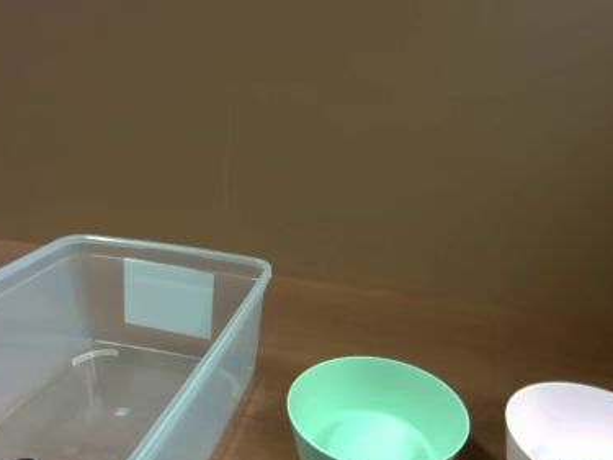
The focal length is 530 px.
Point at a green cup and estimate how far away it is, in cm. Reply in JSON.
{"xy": [376, 414], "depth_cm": 40.1}
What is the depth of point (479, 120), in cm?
53.1
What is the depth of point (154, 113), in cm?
58.3
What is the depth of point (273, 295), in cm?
58.4
